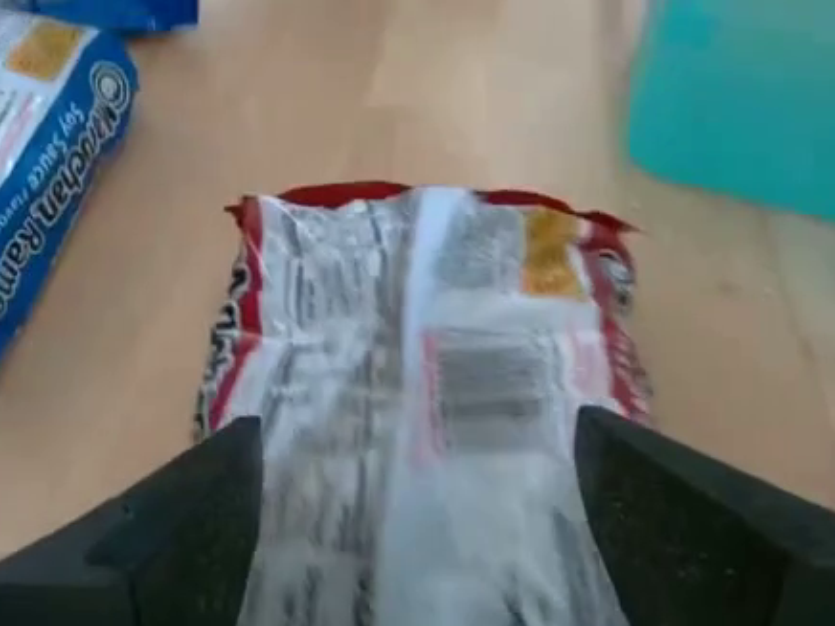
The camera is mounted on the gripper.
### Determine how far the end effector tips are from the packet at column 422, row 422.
22 mm.

